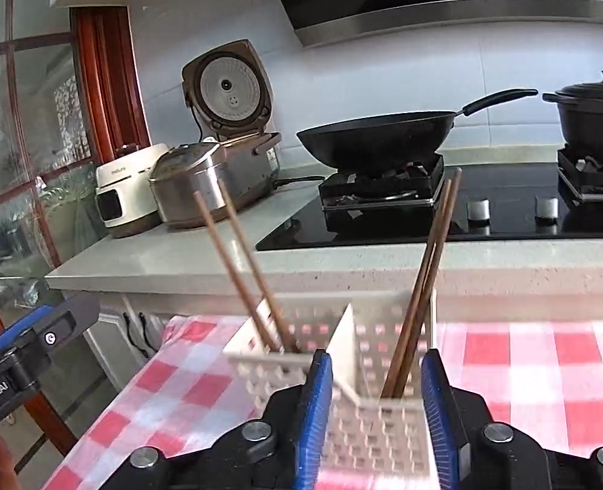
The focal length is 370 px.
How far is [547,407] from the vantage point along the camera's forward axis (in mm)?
282

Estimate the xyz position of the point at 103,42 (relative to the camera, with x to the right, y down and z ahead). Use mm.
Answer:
(-828, -800, 1175)

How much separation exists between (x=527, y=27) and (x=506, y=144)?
32.5cm

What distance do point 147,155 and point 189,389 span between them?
0.75 meters

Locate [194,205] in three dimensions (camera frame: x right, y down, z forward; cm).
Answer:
(-24.9, -9.1, 83.5)

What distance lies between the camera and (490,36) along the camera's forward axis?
2.431 ft

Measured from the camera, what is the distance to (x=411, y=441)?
0.24 m

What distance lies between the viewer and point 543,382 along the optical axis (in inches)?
12.34

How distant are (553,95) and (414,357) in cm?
52.7

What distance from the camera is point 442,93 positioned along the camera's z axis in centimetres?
85.9

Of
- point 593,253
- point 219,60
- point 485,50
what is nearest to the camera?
point 593,253

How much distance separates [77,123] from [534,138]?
5.061 feet

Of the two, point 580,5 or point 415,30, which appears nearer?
point 580,5

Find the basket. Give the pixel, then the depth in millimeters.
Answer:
(372,434), 253 millimeters

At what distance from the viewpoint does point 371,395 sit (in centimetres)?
33.4

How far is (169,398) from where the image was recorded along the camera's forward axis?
0.46 metres

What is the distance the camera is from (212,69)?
966 mm

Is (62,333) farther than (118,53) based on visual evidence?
No
